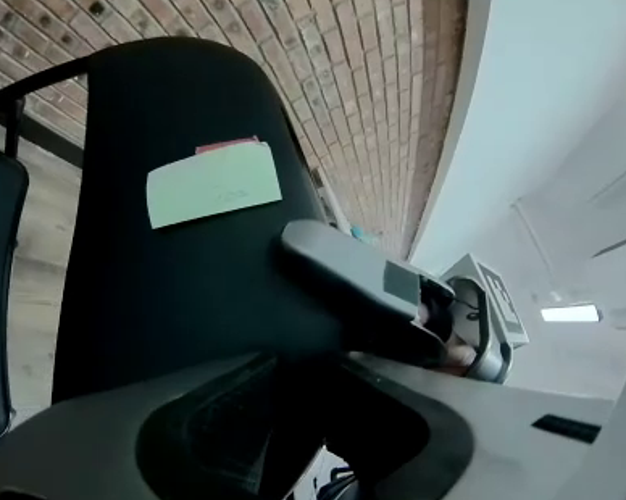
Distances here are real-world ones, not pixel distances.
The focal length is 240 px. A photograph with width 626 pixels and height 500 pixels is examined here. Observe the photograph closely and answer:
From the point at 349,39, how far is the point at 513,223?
10.984ft

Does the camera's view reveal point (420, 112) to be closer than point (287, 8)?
No

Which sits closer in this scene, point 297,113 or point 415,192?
point 297,113

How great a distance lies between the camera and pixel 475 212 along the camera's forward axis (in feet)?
7.415

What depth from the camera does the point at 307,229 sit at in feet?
0.387

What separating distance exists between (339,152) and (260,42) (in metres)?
0.621

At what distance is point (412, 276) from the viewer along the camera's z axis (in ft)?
0.396

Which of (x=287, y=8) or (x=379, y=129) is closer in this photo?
(x=287, y=8)

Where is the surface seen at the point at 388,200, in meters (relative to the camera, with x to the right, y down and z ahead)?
(0.550, -0.355, 1.727)

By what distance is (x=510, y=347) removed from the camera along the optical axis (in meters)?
0.112

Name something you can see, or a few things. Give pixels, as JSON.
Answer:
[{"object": "pale label", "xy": [210, 184]}]

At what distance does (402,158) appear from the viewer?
1.275 m

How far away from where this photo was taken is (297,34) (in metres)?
0.528

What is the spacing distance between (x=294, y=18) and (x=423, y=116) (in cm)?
76.0

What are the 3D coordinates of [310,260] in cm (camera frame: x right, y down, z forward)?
(-0.1, 0.5, 11.1)

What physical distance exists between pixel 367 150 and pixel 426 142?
1.223ft

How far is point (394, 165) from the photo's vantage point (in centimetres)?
131.8

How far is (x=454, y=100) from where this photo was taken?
91.7 cm
